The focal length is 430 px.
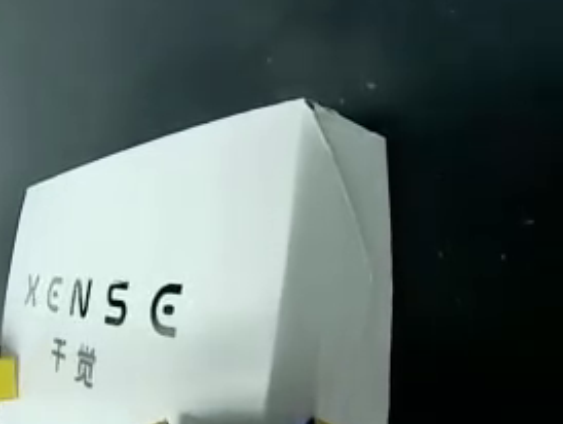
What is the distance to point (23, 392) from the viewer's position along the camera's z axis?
0.191 meters

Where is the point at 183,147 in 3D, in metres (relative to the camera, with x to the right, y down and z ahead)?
(-0.032, -0.022, 0.140)

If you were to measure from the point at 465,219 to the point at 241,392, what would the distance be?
8.1 centimetres

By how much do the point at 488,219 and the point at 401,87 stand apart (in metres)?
0.049

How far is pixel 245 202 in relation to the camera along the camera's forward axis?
0.120 metres

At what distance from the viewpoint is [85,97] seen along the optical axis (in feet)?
0.848

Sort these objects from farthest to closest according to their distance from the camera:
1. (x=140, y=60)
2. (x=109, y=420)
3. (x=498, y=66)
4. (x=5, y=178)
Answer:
(x=5, y=178) → (x=140, y=60) → (x=109, y=420) → (x=498, y=66)

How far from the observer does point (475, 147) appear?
11.9 centimetres

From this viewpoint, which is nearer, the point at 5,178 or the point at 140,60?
the point at 140,60

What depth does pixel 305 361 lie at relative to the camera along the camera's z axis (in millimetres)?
110

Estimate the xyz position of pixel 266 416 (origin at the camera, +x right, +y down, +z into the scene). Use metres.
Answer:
(-0.003, 0.052, 0.102)

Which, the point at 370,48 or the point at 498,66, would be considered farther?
the point at 370,48

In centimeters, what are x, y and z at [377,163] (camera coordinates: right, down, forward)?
(2.9, -1.5, 13.2)

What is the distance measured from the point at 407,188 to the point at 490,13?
6.3 centimetres

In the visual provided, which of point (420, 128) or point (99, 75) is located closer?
point (420, 128)

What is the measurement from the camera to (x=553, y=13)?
101 mm

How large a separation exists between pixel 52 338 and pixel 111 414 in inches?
2.64

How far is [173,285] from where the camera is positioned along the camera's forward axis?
0.133m

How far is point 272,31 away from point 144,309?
11.7 centimetres

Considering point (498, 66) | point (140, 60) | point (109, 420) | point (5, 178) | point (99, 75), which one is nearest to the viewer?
point (498, 66)

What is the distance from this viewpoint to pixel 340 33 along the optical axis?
0.480 ft

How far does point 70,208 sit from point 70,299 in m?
0.042

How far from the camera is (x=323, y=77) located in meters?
0.151
